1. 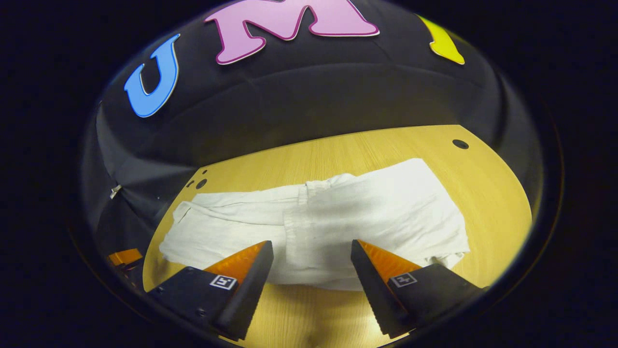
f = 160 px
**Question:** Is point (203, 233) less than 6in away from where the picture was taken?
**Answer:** No

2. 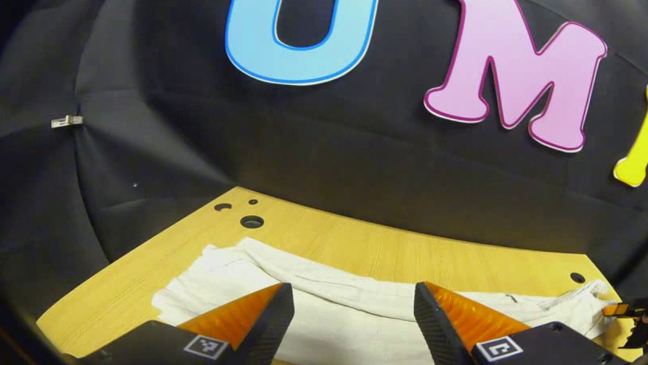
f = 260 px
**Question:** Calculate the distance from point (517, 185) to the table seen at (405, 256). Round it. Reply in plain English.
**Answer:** The actual distance between point (517, 185) and the table seen at (405, 256) is close to 12in.

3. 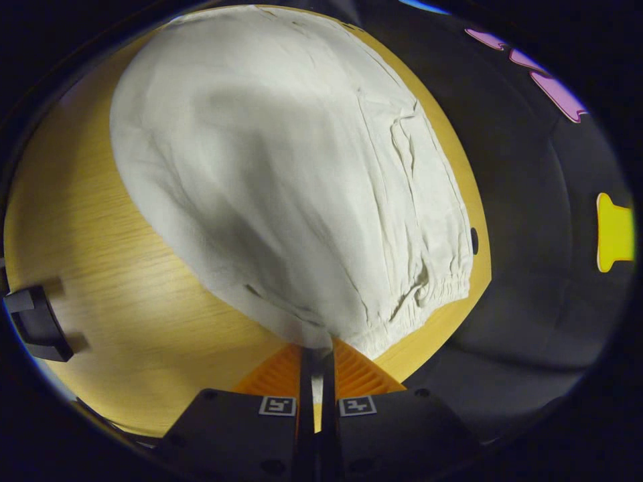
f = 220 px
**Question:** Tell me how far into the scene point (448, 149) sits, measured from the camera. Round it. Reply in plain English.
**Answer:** The camera is separated from point (448, 149) by 13in.

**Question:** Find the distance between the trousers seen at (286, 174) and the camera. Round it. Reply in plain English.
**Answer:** Measured from the camera, the trousers seen at (286, 174) are 5in away.

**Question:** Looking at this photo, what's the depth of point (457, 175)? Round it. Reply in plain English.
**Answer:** The depth of point (457, 175) is 13in.

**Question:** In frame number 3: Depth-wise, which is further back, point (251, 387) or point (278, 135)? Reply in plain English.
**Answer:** Of point (251, 387) and point (278, 135), the more remote from the camera is point (278, 135).

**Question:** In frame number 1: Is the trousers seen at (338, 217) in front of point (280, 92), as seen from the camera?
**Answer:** Yes

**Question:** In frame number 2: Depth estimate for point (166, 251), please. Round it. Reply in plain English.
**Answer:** From the look of it, point (166, 251) is 17in from the camera.

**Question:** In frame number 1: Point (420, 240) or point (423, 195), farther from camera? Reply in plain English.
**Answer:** In terms of distance to the camera, between point (420, 240) and point (423, 195) the larger belongs to point (423, 195).

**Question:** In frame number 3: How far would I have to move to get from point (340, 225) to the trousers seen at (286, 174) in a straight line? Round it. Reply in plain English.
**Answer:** In the real scene, point (340, 225) and the trousers seen at (286, 174) are separated by 2in, point to point.

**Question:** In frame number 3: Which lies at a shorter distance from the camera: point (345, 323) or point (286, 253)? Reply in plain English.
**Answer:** In the depth comparison of point (345, 323) and point (286, 253), the closer one is point (286, 253).

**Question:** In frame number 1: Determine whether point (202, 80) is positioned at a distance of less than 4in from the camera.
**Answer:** No

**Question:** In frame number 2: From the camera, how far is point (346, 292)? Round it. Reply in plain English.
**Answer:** Relative to the camera, point (346, 292) sits at a depth of 15in.

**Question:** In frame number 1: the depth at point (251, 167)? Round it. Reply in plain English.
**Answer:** The camera sees point (251, 167) at a depth of 18in.

